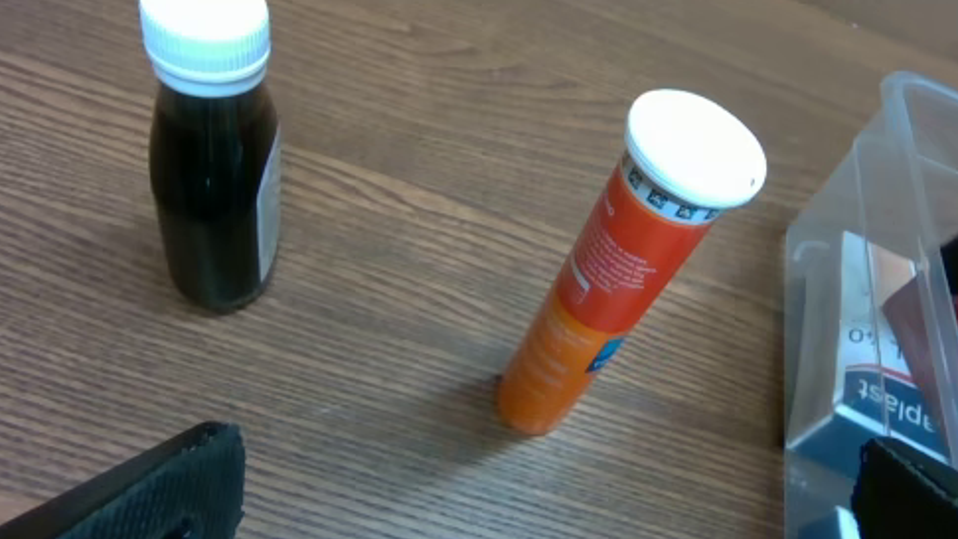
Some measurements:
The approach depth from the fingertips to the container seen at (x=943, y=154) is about 22 cm.
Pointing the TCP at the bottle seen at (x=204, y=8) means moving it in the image up.
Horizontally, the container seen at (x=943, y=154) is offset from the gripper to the right.
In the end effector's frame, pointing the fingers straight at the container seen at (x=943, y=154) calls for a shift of 19 cm to the right and 3 cm down.
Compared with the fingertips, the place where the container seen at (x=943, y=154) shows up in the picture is higher.
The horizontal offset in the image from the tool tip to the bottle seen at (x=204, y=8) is 8 cm to the left.
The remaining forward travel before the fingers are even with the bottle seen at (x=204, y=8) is 10 cm.
